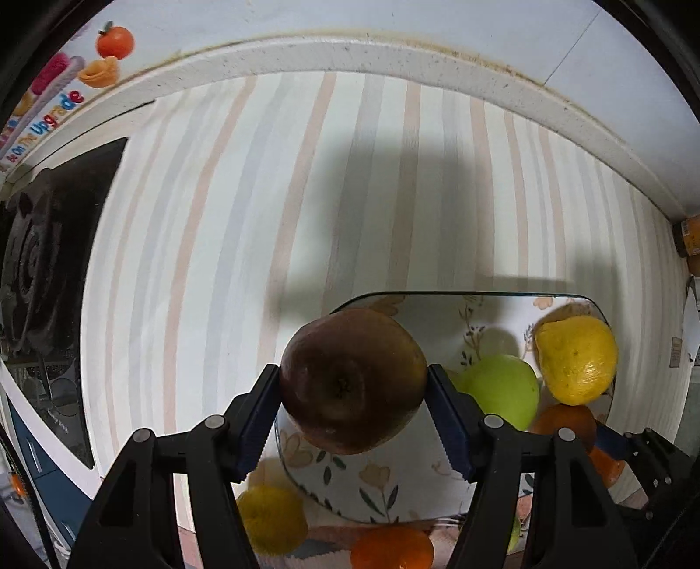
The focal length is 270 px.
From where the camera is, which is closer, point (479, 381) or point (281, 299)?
point (479, 381)

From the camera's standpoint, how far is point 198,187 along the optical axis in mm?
183

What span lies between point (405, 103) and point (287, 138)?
4.30 inches

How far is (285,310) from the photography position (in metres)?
0.176

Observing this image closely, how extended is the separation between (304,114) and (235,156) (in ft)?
0.227

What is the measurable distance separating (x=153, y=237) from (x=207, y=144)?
0.094 meters

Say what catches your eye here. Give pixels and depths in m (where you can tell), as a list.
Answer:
- orange (392,547)
- black stove (40,254)
- dark brown apple (352,380): 0.090 m
- flower-patterned plate (420,486): 0.154 m
- striped countertop (306,184): 0.183 m
- wall ledge (394,53)

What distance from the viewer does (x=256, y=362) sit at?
0.174m

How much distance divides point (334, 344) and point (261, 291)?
0.102 meters

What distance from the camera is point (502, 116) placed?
19.1cm

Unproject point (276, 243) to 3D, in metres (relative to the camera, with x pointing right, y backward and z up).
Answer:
(-0.053, -0.180, 0.038)

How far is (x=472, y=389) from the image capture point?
127mm

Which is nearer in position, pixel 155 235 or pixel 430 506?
pixel 430 506

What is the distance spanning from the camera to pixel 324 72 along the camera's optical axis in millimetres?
192

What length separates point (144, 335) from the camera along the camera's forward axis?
0.570 ft

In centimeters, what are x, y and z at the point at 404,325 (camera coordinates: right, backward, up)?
(3.2, -16.0, -1.7)

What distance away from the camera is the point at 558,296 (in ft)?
0.492
